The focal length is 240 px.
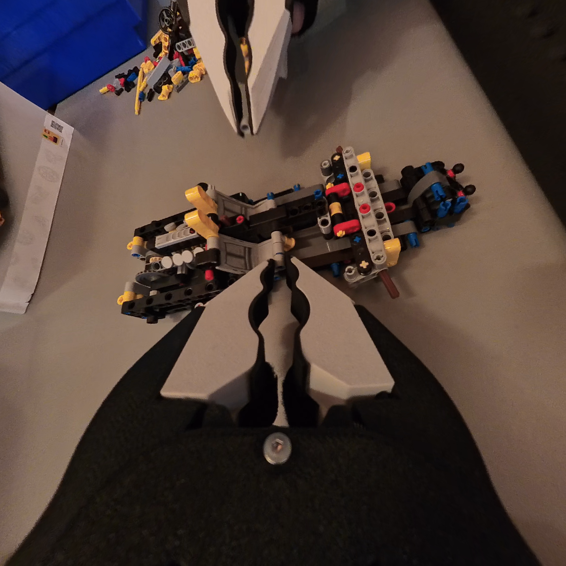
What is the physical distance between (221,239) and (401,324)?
116 mm

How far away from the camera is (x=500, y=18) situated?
0.510 ft

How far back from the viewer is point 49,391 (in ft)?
0.68

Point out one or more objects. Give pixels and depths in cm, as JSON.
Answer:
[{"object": "blue bin", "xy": [61, 46], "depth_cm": 31.9}, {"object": "paper sheet", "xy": [33, 214], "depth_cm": 27.0}, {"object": "pin", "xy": [244, 126], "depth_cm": 16.6}]

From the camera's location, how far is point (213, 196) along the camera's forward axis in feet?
0.48

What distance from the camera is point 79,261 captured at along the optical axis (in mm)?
248

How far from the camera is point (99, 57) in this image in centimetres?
33.9

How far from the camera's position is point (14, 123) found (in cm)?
28.0

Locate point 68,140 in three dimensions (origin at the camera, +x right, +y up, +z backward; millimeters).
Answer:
(-296, 197, -329)

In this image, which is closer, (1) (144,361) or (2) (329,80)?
(1) (144,361)

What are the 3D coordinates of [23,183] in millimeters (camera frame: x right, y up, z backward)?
(-295, 113, -269)

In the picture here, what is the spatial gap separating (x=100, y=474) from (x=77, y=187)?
36.0cm

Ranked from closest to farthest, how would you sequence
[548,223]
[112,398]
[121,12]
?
[112,398] < [548,223] < [121,12]

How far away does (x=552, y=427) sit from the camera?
10.7 centimetres

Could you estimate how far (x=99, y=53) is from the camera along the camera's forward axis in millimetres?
335

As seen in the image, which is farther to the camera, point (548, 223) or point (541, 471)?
point (548, 223)

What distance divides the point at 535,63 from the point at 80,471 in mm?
269

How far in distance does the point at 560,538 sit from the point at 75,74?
2.108ft
